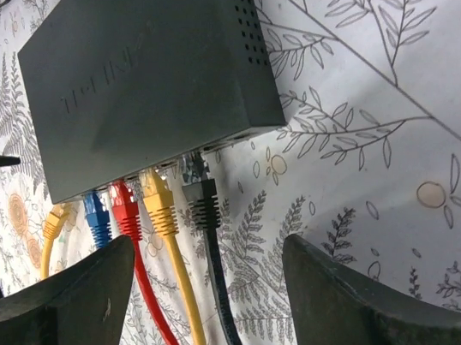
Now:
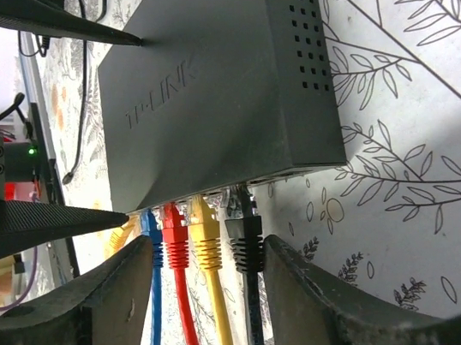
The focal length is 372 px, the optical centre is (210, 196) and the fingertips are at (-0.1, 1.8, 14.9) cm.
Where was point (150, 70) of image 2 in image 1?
[88, 53]
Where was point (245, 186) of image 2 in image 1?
[199, 154]
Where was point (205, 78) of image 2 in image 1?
[154, 57]
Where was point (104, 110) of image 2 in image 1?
[31, 97]
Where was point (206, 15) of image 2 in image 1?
out of view
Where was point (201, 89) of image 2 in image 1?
[151, 68]
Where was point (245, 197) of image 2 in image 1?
[200, 163]
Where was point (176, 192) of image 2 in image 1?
[131, 165]
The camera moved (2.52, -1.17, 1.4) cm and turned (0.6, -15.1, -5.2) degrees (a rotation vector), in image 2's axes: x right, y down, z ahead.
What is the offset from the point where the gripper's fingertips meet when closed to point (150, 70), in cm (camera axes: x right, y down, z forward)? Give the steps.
In image 1: (88, 53)
Lens distortion: small
With the camera's turn undone = (88, 53) rotated by (-0.6, 15.1, 5.2) degrees = (203, 58)
Shift in x = 203 - 150 = 53 px
Pixels from centre = 203 - 210 = -7 px
Depth = (focal length * move right - pixels from centre * move ahead) / shift = (372 * 2.52 - (-7) * 1.4) / 53 = (937.44 - (-9.8)) / 53 = 947.24 / 53 = 17.9 cm
Right of the camera = (x - centre x) * depth / focal length = (150 - 210) * 17.9 / 372 = -2.9 cm
Down from the camera = (y - centre y) * depth / focal length = (70 - 196) * 17.9 / 372 = -6.1 cm
Offset = (right, down, depth) - fingertips = (-2.9, -6.1, 17.9) - (-0.1, 1.8, 14.9) = (-2.8, -7.9, 3.0) cm
Between the fingers? no
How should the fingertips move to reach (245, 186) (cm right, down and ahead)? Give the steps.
In image 1: (199, 154)
Lens distortion: small
With the camera's turn undone = (199, 154) rotated by (-0.6, 15.1, 5.2) degrees = (302, 161)
Shift in x = 302 - 245 = 57 px
Pixels from centre = 302 - 210 = 92 px
Depth = (focal length * move right - pixels from centre * move ahead) / shift = (372 * 2.52 - 92 * 1.4) / 57 = (937.44 - 128.8) / 57 = 808.64 / 57 = 14.2 cm
Right of the camera = (x - centre x) * depth / focal length = (245 - 210) * 14.2 / 372 = 1.3 cm
Down from the camera = (y - centre y) * depth / focal length = (186 - 196) * 14.2 / 372 = -0.4 cm
Offset = (right, down, depth) - fingertips = (1.3, -0.4, 14.2) - (-0.1, 1.8, 14.9) = (1.4, -2.2, -0.7) cm
Between the fingers? no
